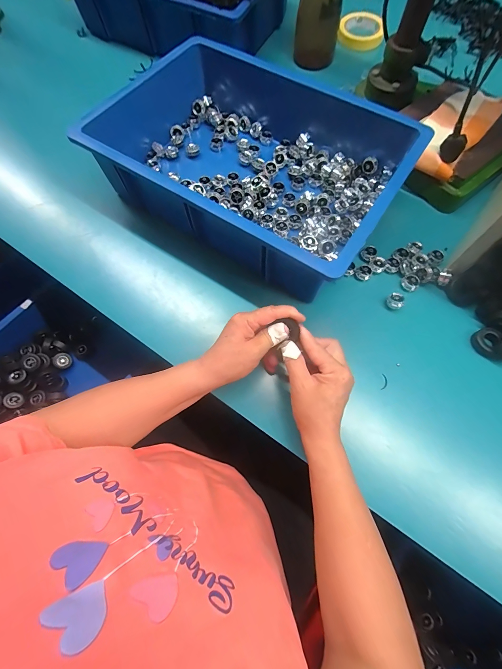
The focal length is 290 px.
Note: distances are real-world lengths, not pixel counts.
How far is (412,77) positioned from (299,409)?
663 millimetres

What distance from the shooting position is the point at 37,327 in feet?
2.181

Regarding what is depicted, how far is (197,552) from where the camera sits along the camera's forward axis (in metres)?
0.225

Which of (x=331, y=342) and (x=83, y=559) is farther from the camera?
(x=331, y=342)

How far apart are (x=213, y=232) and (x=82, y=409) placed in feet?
0.972

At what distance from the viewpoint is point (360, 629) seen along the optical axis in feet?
0.768

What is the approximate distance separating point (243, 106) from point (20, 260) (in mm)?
966

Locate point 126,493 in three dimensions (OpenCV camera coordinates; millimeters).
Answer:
(-102, 130, 236)

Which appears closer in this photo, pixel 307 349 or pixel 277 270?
pixel 307 349

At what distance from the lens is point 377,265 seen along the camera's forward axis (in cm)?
45.4

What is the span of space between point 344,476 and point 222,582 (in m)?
0.150

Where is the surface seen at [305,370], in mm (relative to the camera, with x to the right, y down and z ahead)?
(62, 41, 326)

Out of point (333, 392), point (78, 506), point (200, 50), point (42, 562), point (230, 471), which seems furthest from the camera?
point (200, 50)

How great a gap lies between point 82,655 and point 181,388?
0.214 m

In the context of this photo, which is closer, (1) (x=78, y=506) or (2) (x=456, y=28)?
(1) (x=78, y=506)

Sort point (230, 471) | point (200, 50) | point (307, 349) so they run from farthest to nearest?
point (200, 50) > point (230, 471) > point (307, 349)

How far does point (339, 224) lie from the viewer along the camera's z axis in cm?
46.4

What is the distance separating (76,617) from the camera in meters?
0.151

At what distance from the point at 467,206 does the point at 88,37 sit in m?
1.027

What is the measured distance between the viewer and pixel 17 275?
107.8 centimetres

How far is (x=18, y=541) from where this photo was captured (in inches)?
6.71

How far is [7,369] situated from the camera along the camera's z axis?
62.2cm

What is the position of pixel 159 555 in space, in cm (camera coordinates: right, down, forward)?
(-6.6, 16.0, 20.8)
